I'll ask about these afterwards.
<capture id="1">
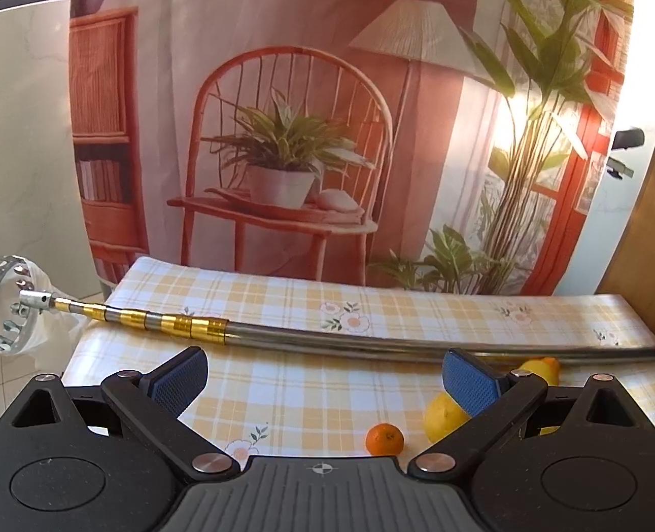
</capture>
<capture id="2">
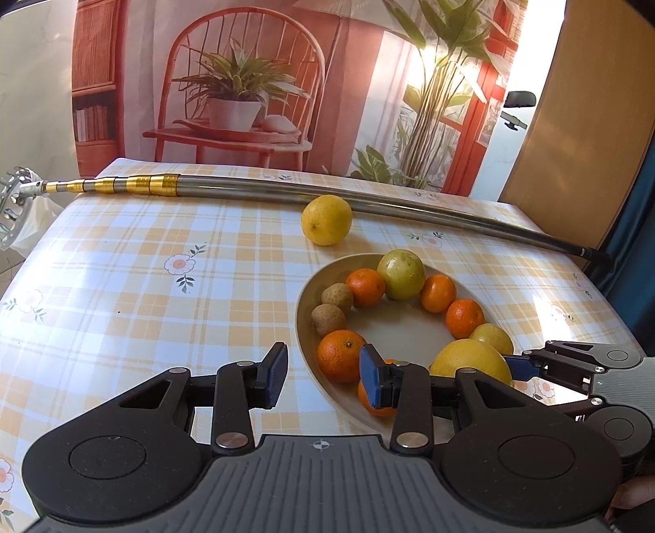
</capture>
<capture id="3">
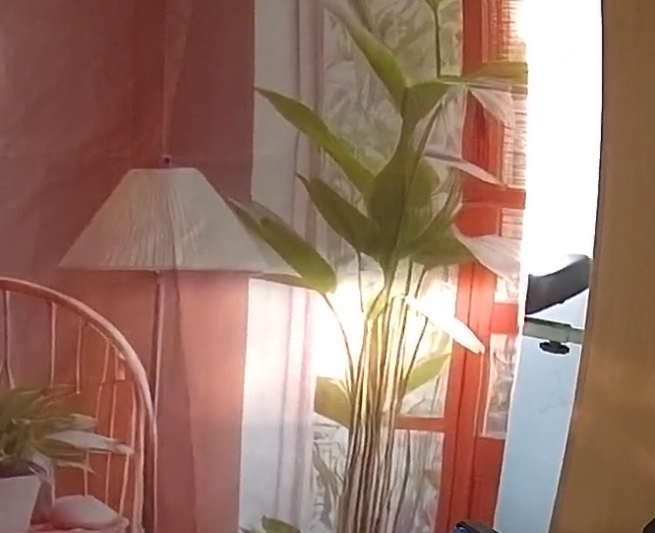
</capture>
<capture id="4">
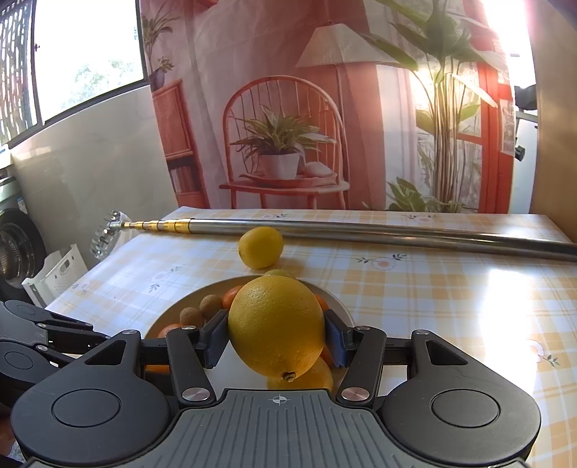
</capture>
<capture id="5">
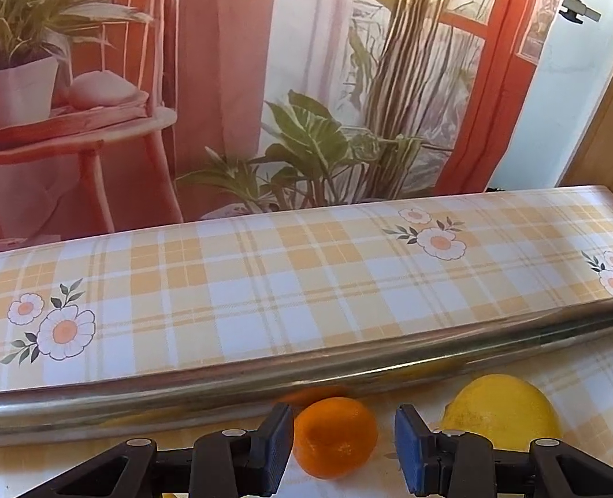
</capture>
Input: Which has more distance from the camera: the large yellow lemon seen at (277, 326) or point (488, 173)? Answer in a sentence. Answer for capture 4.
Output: Comparing point (488, 173) with the large yellow lemon seen at (277, 326), the object at greater depth is point (488, 173).
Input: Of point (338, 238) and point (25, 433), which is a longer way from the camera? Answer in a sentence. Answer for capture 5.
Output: Between point (338, 238) and point (25, 433), the one lying at greater depth is point (338, 238).
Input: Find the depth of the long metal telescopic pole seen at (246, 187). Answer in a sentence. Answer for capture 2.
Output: The distance between the camera and the long metal telescopic pole seen at (246, 187) comes out to 14.8in.
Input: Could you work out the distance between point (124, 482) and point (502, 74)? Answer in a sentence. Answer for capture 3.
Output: A straight line from point (124, 482) to point (502, 74) would be 28.5in long.
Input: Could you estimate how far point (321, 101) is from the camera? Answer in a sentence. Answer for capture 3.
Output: In camera coordinates, point (321, 101) has a depth of 34.7in.
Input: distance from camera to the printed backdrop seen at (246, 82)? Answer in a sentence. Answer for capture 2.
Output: Relative to the camera, the printed backdrop seen at (246, 82) sits at a depth of 24.5in.
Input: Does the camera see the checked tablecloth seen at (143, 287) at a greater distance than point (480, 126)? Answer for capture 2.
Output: No
